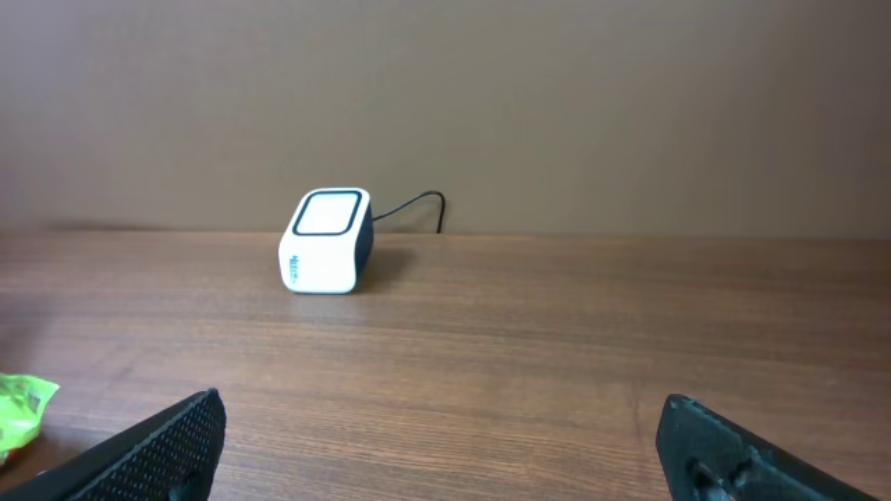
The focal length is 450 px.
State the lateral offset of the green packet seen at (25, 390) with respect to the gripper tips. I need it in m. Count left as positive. +0.296
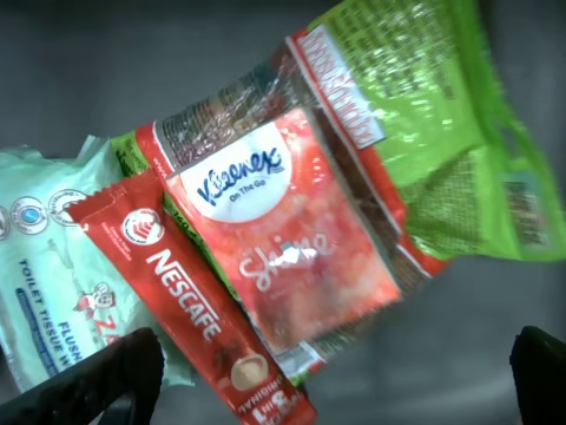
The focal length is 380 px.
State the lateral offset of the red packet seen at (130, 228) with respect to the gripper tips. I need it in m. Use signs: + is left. +0.080
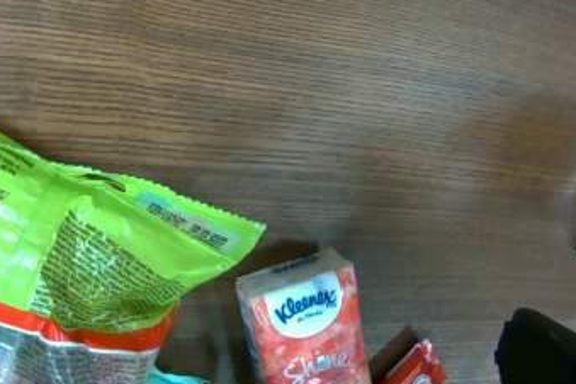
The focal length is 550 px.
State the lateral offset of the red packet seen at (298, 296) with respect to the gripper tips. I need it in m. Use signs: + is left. -0.031
